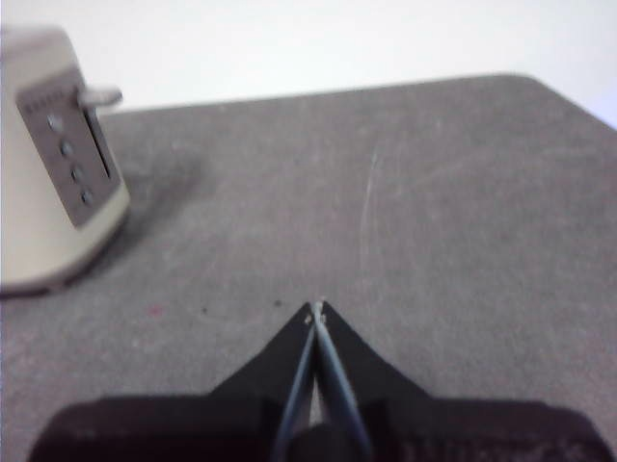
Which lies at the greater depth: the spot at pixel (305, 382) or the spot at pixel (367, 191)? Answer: The spot at pixel (367, 191) is deeper.
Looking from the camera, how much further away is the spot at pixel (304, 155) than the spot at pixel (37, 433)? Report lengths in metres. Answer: Around 0.284 metres deeper.
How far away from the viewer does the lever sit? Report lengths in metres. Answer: It's roughly 0.332 metres from the lens.
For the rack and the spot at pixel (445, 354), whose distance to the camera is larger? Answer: I can't see the rack here.
